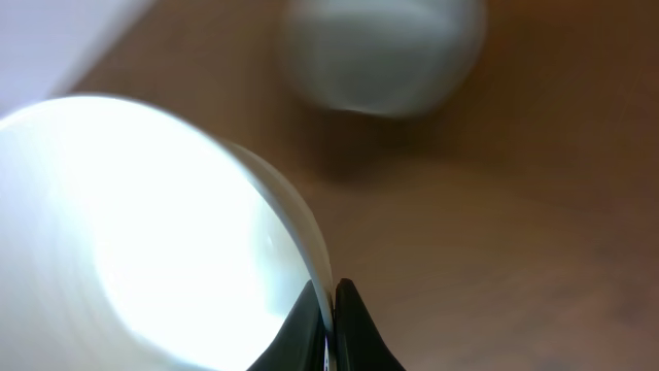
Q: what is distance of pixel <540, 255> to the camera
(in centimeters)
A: 21.4 centimeters
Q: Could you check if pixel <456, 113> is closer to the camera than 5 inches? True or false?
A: false
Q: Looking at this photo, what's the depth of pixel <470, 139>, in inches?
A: 9.6 inches
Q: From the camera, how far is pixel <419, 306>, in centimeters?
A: 23.9 centimeters
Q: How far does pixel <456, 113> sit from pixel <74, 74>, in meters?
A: 0.521 meters
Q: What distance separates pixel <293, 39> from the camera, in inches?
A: 12.9 inches
